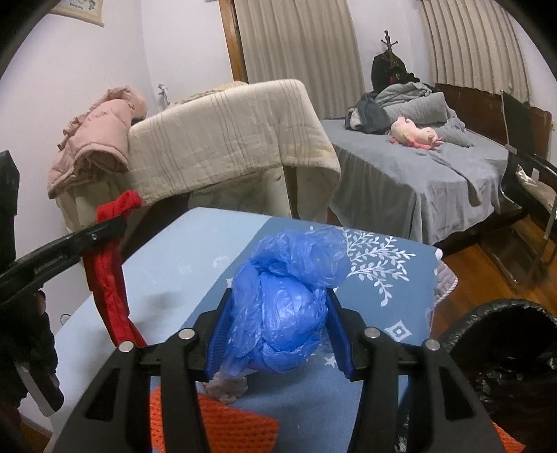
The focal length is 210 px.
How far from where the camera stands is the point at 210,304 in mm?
285

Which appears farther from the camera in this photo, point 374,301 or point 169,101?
point 169,101

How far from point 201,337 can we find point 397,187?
2.579ft

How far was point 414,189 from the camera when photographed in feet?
1.947

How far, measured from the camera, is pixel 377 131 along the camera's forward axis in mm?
1269

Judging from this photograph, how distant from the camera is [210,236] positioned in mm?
428

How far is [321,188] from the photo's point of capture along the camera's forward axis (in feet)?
2.120

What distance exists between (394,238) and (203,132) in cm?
55.4

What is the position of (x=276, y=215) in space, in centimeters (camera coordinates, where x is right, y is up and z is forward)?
(-1.5, 15.3, 144.5)

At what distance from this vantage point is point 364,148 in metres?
0.943

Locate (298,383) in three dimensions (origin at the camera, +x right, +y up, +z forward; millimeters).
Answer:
(20, -148, 181)

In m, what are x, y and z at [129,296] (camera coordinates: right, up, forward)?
(-0.277, -0.108, 0.318)

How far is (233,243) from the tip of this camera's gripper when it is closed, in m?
0.281

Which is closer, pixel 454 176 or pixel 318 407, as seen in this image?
pixel 318 407

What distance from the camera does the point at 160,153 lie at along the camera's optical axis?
546 millimetres

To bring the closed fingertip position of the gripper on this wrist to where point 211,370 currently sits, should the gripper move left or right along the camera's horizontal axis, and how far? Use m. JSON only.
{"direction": "left", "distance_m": 0.026}

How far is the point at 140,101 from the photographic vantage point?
564mm

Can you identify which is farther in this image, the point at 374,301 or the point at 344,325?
the point at 374,301

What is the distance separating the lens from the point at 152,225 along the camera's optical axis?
1.479 m

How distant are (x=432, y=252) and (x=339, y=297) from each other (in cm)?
18.8

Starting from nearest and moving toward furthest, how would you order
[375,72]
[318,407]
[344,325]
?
[344,325], [318,407], [375,72]

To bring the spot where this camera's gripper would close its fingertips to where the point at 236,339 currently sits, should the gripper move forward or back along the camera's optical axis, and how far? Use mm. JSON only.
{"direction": "back", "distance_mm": 38}

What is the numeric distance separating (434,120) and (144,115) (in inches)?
67.10

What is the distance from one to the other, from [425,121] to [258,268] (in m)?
1.615

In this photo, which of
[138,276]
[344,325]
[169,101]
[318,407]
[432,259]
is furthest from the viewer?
[169,101]

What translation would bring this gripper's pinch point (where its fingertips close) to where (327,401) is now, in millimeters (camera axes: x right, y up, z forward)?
(46, -122, 30)

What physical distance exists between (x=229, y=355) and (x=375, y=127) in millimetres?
1604
